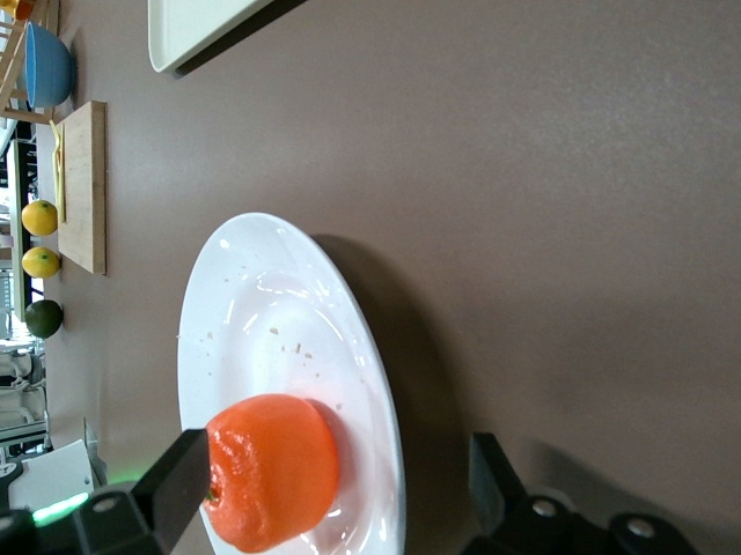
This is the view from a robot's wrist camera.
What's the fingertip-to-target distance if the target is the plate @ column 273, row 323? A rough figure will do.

Approx. 12 cm

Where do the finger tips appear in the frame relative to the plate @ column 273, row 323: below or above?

Below

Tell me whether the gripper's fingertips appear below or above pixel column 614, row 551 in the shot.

Above

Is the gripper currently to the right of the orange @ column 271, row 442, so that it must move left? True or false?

True

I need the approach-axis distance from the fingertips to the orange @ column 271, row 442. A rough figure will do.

Approx. 4 cm

